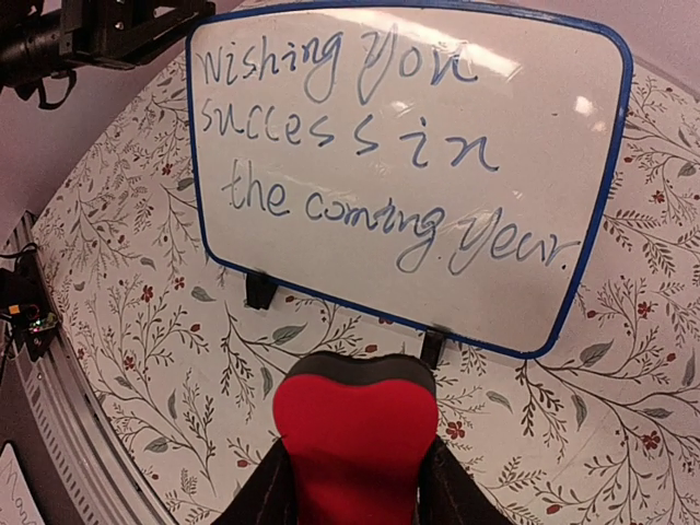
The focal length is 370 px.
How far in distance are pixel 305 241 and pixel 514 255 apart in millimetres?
145

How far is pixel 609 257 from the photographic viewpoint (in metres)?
0.259

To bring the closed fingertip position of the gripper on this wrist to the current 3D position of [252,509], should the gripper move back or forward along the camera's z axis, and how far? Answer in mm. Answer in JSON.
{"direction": "back", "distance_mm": 33}

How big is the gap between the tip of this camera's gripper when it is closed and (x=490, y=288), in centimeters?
15.8

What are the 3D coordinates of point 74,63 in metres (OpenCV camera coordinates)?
(-0.210, -0.149, 0.201)

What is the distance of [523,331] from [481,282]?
0.148ft

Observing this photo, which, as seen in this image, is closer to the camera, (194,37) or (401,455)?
(401,455)

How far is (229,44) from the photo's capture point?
225 millimetres

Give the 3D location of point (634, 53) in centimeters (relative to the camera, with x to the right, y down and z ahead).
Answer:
(36.4, -26.6, 33.1)

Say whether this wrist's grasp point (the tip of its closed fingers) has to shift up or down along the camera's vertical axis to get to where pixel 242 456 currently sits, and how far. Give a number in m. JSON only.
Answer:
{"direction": "down", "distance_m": 0.111}

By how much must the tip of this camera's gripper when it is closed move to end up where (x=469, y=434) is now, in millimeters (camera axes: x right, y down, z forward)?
(84, 74, 149)

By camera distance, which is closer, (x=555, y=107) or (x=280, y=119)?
(x=555, y=107)

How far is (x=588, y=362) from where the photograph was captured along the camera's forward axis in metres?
0.237

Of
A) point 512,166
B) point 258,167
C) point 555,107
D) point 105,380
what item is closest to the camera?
point 555,107

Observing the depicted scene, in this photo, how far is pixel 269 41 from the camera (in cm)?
21.2

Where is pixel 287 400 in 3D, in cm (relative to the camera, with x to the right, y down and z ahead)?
(-1.4, 3.1, 7.9)

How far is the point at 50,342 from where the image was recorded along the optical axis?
376 millimetres

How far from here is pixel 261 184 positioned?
26.6 cm

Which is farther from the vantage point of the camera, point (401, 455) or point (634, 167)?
point (634, 167)

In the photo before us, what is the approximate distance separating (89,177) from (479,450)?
617 mm

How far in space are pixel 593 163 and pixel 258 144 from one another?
215mm

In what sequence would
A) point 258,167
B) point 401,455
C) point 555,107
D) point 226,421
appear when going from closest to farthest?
1. point 401,455
2. point 555,107
3. point 258,167
4. point 226,421

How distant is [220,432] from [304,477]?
248 millimetres

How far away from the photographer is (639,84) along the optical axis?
30.8cm

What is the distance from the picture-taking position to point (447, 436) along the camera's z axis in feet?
0.803

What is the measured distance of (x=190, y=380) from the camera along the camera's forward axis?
0.310 m
